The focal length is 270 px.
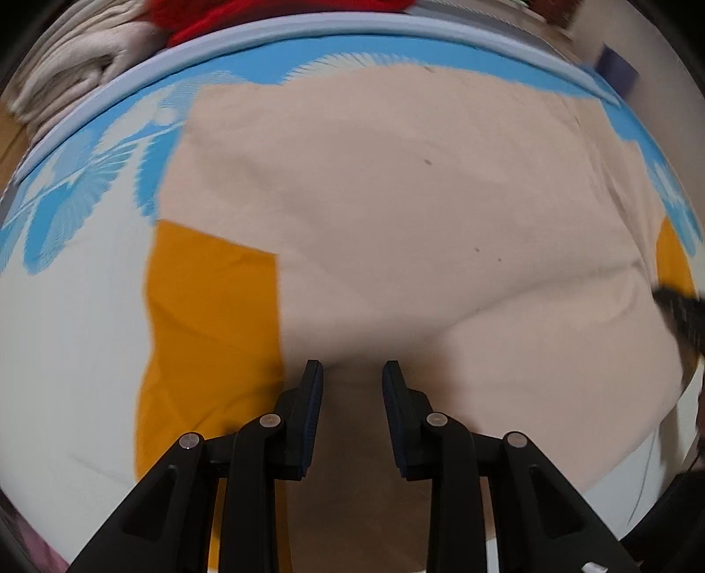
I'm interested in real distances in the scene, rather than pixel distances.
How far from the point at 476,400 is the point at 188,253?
0.190m

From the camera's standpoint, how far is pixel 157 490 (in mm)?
46

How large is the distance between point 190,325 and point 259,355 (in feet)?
0.152

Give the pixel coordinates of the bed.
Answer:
(66, 331)

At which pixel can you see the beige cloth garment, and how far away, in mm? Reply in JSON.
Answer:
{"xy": [419, 212], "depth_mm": 157}

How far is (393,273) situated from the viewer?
0.144 meters

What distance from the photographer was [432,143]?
0.176m

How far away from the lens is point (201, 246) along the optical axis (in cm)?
15.0

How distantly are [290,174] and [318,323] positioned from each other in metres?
0.097

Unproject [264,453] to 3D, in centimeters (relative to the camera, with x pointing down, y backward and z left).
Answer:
(4.3, -6.4, 2.4)

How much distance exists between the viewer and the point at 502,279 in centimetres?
14.7

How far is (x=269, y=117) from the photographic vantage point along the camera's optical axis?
174 millimetres

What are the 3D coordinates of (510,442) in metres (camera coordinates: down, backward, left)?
(0.045, -0.066, -0.050)

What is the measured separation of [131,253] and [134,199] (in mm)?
64

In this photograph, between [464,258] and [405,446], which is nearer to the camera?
[405,446]

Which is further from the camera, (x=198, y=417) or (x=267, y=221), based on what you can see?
(x=267, y=221)

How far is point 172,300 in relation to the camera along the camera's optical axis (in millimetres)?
138

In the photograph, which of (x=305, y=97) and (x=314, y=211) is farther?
(x=305, y=97)

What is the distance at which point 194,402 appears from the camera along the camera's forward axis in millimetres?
125
